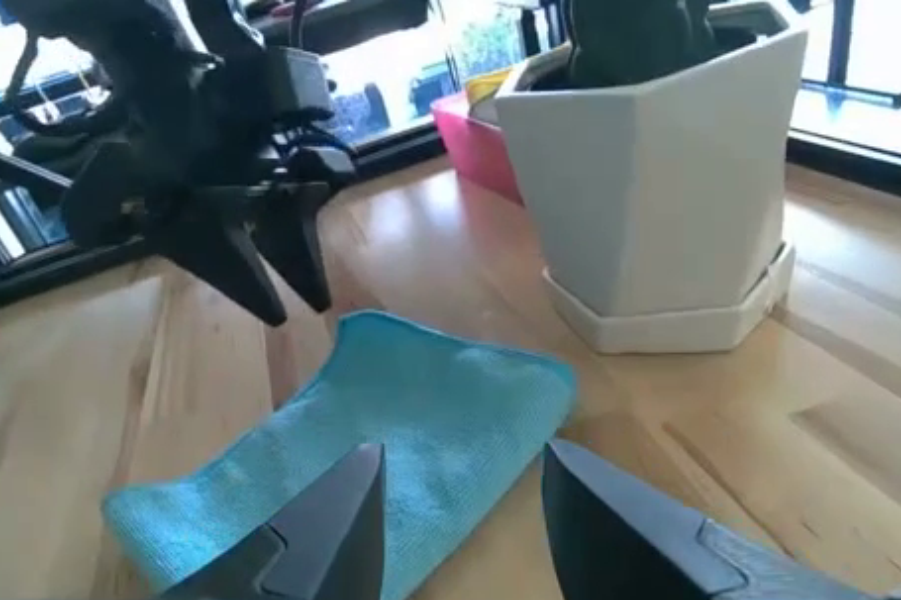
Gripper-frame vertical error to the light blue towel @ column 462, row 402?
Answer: down 7.7 centimeters
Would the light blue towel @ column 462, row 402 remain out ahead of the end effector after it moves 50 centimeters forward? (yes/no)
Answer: no
